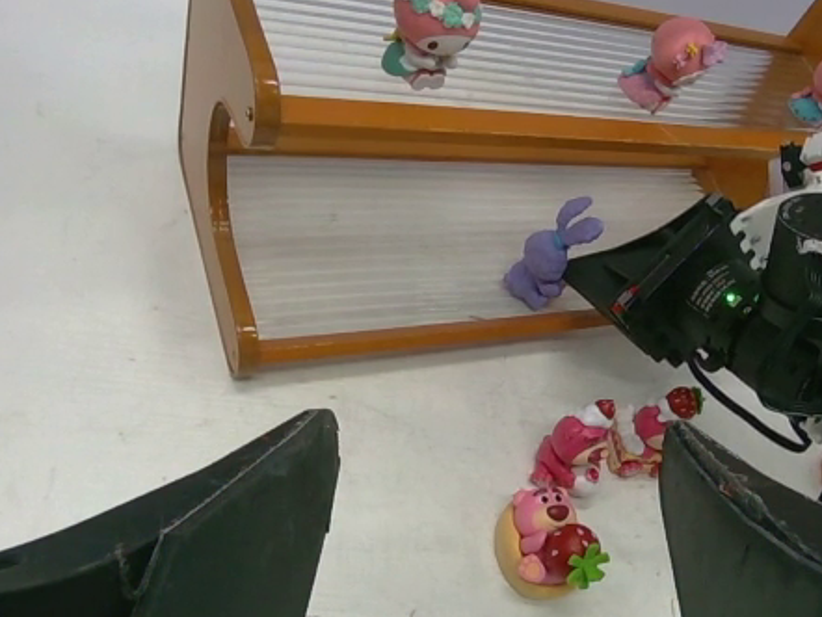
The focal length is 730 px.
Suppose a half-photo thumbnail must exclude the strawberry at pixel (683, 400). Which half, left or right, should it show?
left
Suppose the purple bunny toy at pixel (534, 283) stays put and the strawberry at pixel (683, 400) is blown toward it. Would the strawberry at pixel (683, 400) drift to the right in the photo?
no
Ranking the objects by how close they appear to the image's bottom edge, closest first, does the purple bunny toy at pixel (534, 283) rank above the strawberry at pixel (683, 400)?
no
